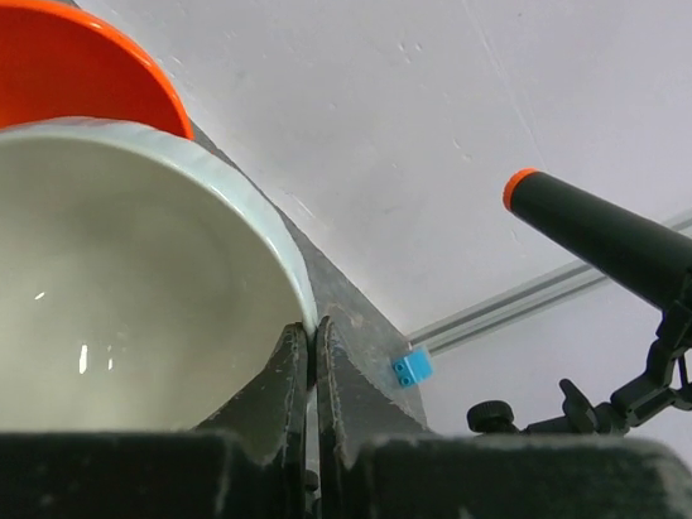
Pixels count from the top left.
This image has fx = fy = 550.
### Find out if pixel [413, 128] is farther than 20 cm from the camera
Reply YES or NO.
YES

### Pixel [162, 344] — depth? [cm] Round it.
18 cm, roughly.

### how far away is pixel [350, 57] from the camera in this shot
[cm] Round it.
Roughly 47 cm.

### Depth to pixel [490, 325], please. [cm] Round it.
Roughly 70 cm from the viewpoint.

